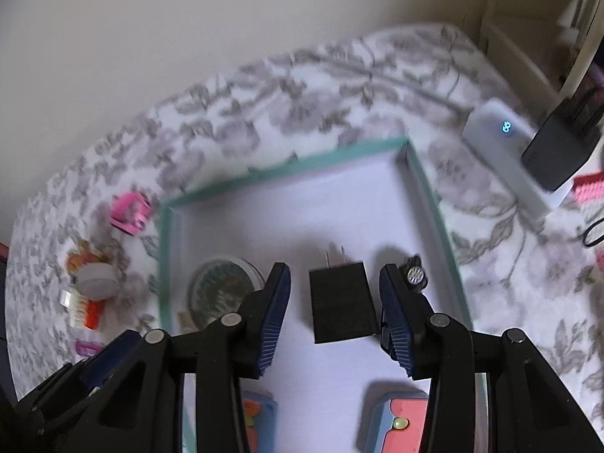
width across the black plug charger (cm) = 4
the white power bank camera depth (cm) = 19
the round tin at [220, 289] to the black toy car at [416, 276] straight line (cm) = 14
